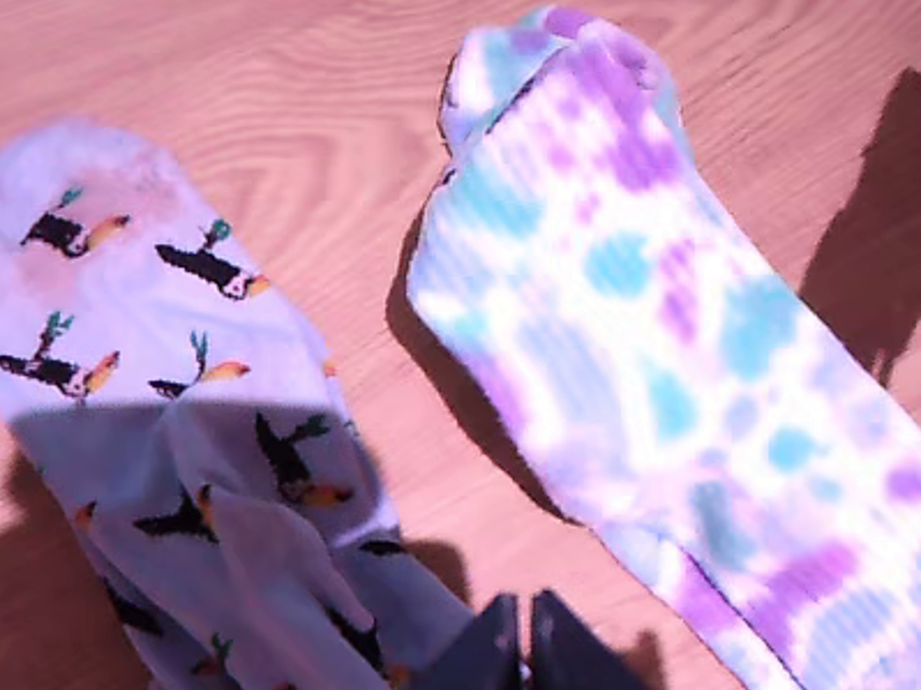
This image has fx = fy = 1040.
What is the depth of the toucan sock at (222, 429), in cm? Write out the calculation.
True span ≈ 7.4 cm
Opposite edges: (68, 512), (333, 370)
Span in pixels = sqrt((333 - 68)^2 + (512 - 370)^2) = 301 px
Depth = focal length * true span / span in pixels = 1040 * 7.4 / 301 = 25.6 cm
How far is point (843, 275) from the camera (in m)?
0.343
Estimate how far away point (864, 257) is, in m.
0.347
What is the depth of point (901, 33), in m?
0.382
